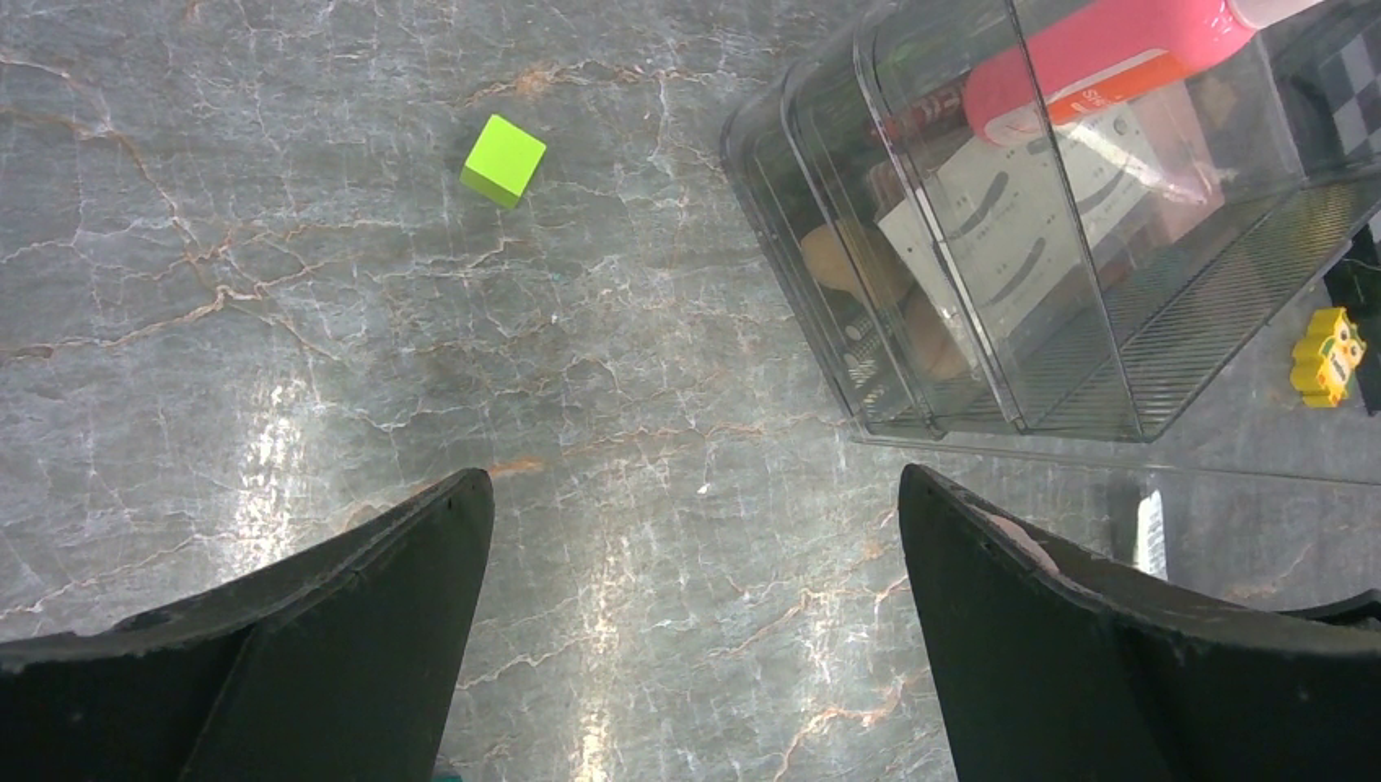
Give me the depth of the lime green square. No need to be exact.
Answer: approximately 28 centimetres
how wide the lime green square is? No need to be exact.
Answer: approximately 2 centimetres
Guess how far the pink bottle is from the lens. No need to be exact.
Answer: approximately 21 centimetres
